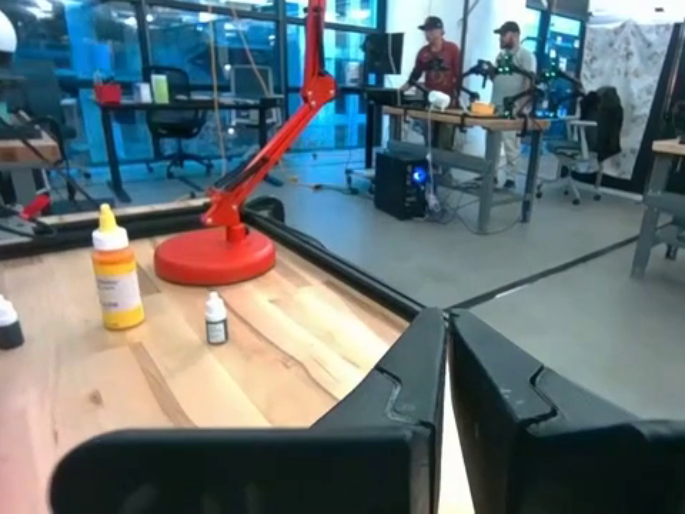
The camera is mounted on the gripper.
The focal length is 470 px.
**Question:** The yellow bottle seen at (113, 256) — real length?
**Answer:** The object referred to as the yellow bottle seen at (113, 256) is roughly 119 millimetres long.

